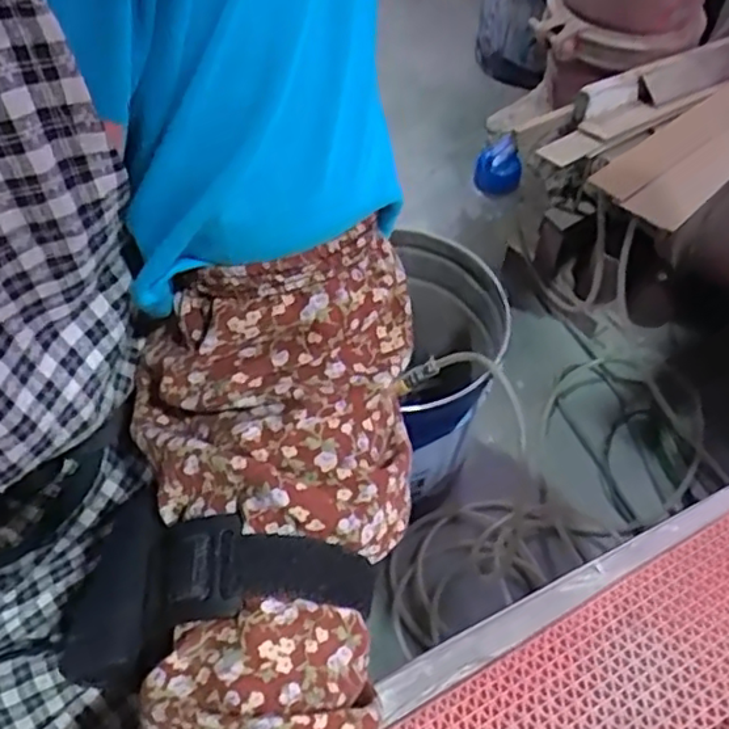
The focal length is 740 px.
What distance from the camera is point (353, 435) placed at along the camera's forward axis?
279 millimetres

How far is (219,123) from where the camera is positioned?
0.706 ft

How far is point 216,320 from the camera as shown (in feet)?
0.88

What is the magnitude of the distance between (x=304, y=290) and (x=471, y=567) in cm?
84.4

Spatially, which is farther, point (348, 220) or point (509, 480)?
point (509, 480)

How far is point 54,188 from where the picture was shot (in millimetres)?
209

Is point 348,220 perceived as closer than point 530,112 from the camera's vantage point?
Yes

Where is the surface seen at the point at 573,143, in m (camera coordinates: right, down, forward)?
(0.275, -0.291, 0.973)

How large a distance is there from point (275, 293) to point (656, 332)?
1263 millimetres

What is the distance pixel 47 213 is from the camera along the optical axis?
21.5cm

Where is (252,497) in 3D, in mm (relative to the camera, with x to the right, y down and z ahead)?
(-39, 46, 256)

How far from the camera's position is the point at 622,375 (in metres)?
1.27

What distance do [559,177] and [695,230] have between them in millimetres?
230

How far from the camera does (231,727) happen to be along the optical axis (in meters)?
0.22

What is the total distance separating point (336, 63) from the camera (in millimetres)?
223

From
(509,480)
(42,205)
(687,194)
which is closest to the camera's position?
(42,205)

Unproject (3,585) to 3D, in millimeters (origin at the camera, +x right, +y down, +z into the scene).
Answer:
(-176, 108, 360)

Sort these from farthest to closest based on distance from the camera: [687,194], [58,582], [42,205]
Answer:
[687,194]
[58,582]
[42,205]

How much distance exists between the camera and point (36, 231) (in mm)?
220

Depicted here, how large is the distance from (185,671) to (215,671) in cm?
1.2

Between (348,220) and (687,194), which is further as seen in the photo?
(687,194)

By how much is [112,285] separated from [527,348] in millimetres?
1086

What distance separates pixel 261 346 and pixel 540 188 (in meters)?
1.08
